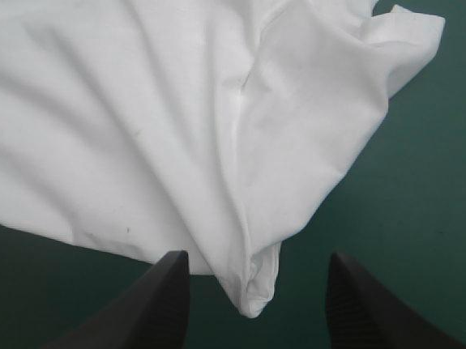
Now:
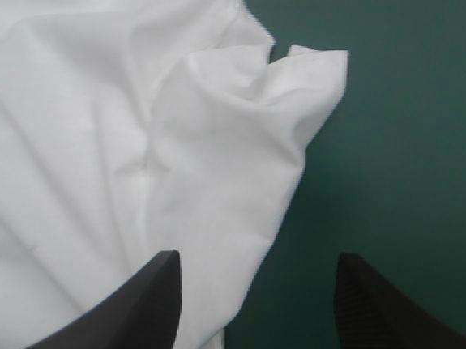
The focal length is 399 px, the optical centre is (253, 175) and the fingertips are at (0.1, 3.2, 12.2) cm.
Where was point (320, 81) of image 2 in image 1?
[418, 38]
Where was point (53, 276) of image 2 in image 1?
[147, 163]
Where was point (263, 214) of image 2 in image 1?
[341, 149]
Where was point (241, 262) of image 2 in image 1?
[314, 186]
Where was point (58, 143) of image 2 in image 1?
[174, 48]
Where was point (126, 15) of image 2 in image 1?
out of view
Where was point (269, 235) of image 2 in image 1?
[342, 168]
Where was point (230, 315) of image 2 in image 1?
[298, 228]
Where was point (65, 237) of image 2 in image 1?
[165, 131]
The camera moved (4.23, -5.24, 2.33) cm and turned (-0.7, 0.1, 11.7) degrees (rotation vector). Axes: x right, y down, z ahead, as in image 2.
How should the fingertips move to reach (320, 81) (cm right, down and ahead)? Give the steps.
In image 1: (418, 38)
Lens distortion: small
Without the rotation = (418, 38) rotated by (0.7, -0.1, -11.7) degrees = (386, 2)
Parallax in y = 2 - 81 = -79 px
Pixels from centre = 2 - 175 = -173 px
Depth = (focal length · move down - pixels from centre · move ahead) / parallax = (399 · (-5.24) - (-173) · 2.33) / (-79) = (-2090.76 - (-403.09)) / (-79) = -1687.67 / (-79) = 21.4 cm
Right of the camera = (x - centre x) · depth / focal length = (320 - 253) · 21.4 / 399 = 3.6 cm
Down from the camera = (y - centre y) · depth / focal length = (81 - 175) · 21.4 / 399 = -5.0 cm
From the fingertips = (right, down, depth) - fingertips = (3.6, -5.0, 21.4) - (0.1, 3.2, 12.2) = (3.5, -8.2, 9.2) cm
If I closed now, would that point be between the fingertips? no
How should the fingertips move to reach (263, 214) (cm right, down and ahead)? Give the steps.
In image 1: (341, 149)
Lens distortion: small
Without the rotation = (341, 149) rotated by (0.7, -0.1, -11.7) degrees = (333, 127)
Parallax in y = 127 - 214 = -87 px
Pixels from centre = 127 - 175 = -48 px
Depth = (focal length · move down - pixels from centre · move ahead) / parallax = (399 · (-5.24) - (-48) · 2.33) / (-87) = (-2090.76 - (-111.84)) / (-87) = -1978.92 / (-87) = 22.7 cm
Right of the camera = (x - centre x) · depth / focal length = (263 - 253) · 22.7 / 399 = 0.6 cm
Down from the camera = (y - centre y) · depth / focal length = (214 - 175) · 22.7 / 399 = 2.2 cm
From the fingertips = (right, down, depth) - fingertips = (0.6, 2.2, 22.7) - (0.1, 3.2, 12.2) = (0.5, -1.0, 10.5) cm
If I closed now, would that point be between the fingertips? no
